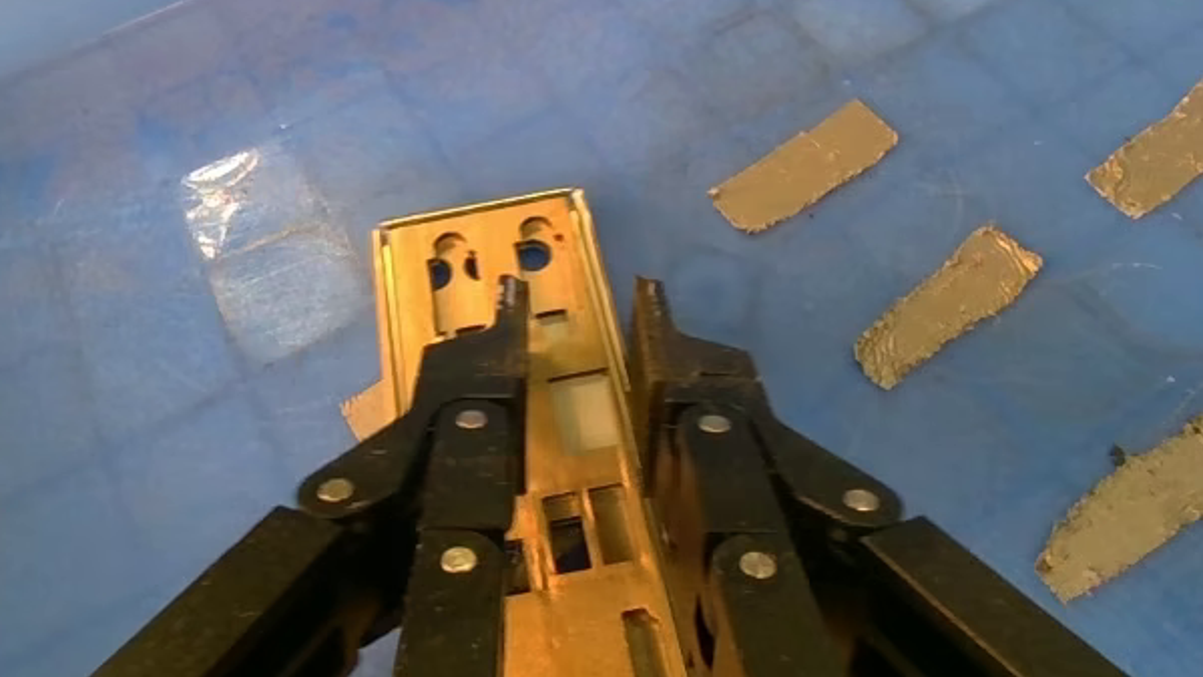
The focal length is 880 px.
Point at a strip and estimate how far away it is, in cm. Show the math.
Location: (989, 270)
Opposite edges: (922, 282), (967, 330)
Apparent size = √((967 - 922)² + (330 - 282)²) = 66 px
Real size ≈ 1.4 cm
Distance = focal length × real size / apparent size = 880 × 1.4 / 66 = 18.7 cm
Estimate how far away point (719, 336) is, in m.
0.190
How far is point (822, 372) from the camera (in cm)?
18.3
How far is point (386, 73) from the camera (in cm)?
24.6
